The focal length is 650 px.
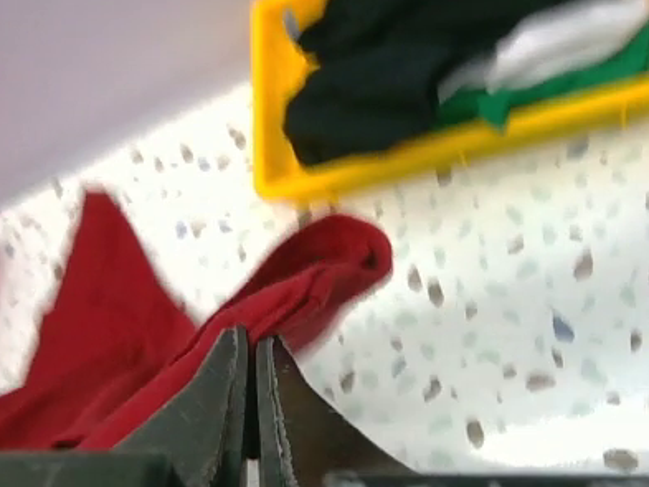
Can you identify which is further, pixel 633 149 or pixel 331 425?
pixel 633 149

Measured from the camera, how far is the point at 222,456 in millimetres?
76

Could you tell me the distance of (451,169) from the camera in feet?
1.975

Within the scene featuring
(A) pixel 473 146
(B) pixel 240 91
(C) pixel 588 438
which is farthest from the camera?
(B) pixel 240 91

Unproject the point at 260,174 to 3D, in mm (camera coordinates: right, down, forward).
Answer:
(-61, -65, 610)

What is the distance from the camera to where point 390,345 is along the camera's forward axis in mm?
559

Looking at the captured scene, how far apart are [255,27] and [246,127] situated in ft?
0.351

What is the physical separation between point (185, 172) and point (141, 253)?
0.348 ft

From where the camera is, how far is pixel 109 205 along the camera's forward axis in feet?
2.506

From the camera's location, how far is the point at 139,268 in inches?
27.68

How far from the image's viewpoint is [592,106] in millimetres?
510

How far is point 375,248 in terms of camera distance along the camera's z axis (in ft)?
0.808

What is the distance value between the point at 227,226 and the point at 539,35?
343 mm

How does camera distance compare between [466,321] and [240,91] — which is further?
[240,91]

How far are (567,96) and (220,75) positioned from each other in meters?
0.400

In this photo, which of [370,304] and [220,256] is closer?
[370,304]

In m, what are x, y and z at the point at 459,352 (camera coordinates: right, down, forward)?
(0.108, 0.088, 0.534)

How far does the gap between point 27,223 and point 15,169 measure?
0.265ft

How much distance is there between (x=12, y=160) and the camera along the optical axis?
2.711 feet

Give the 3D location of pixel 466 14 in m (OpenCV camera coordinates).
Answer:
(0.110, -0.179, 0.525)

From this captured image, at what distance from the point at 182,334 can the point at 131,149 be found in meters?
0.274

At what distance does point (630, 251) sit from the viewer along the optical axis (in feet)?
1.688

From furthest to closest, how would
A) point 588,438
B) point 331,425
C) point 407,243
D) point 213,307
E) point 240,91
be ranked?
point 240,91 > point 213,307 > point 407,243 > point 588,438 > point 331,425
